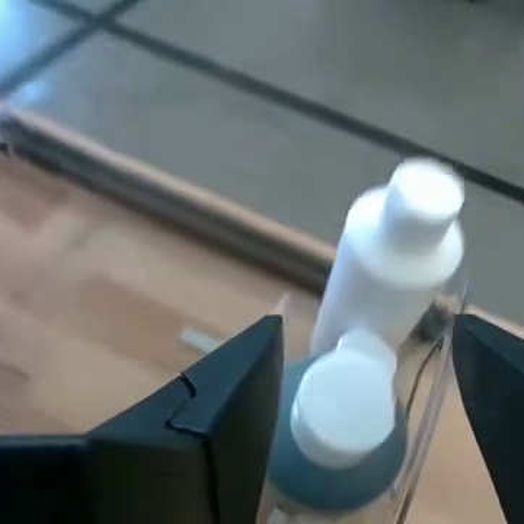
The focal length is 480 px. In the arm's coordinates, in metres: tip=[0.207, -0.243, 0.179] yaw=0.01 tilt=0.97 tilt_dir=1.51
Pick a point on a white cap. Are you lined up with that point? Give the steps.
White cap: at (336, 428)
Where the gripper would land if it went straight down: (316, 484)
Error right in the image ~ -0.006 m (as if seen from straight overhead; perspective puts the point's pixel right of the landing spot)
Error up in the image ~ -0.011 m (as if seen from straight overhead; perspective puts the point's pixel above the landing spot)
Image right, in the arm's axes = (cos(yaw), sin(yaw)) = (cos(0.01), sin(0.01)) = (1.000, 0.010)
Image up, in the arm's axes = (-sin(yaw), cos(yaw)) = (-0.010, 1.000)
Move = error right * image right + error up * image up = -0.006 * (1.000, 0.010) + (-0.011) * (-0.010, 1.000) = (-0.006, -0.011) m
Goal = tip + move = (0.207, -0.243) + (-0.006, -0.011) = (0.201, -0.254) m
Distance to move = sqrt((-0.006)**2 + (-0.011)**2) = 0.013 m
Lined up (within 0.02 m)? 0.013 < 0.02, so yes
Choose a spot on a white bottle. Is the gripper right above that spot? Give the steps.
White bottle: at (387, 270)
Where the gripper would land if it went straight down: (316, 484)
Error right in the image ~ 0.015 m
Error up in the image ~ 0.052 m
Image right, in the arm's axes = (cos(yaw), sin(yaw)) = (cos(0.01), sin(0.01)) = (1.000, 0.010)
Image up, in the arm's axes = (-sin(yaw), cos(yaw)) = (-0.010, 1.000)
Move = error right * image right + error up * image up = 0.015 * (1.000, 0.010) + 0.052 * (-0.010, 1.000) = (0.014, 0.052) m
Goal = tip + move = (0.207, -0.243) + (0.014, 0.052) = (0.221, -0.191) m
Distance to move = sqrt(0.014**2 + 0.052**2) = 0.054 m
Lined up (within 0.02 m)? 0.054 >= 0.02, so no
